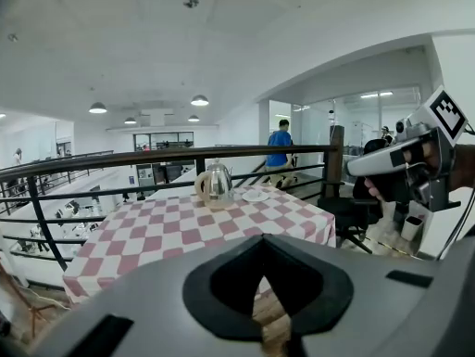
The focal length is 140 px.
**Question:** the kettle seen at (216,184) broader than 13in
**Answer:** No.

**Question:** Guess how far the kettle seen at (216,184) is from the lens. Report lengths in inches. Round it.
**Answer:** 26

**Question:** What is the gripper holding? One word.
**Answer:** Nothing

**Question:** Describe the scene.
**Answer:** A table with a checkered cloth stands beside a dark railing in a bright, white-walled indoor space, with a shiny metal kettle and a white plate on it. A person in a blue shirt is in the background, and another handheld device with a black and white marker is at the right. The gripper's dark jaws are in the foreground.

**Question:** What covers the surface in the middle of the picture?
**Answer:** It is a red and white checkered tablecloth.

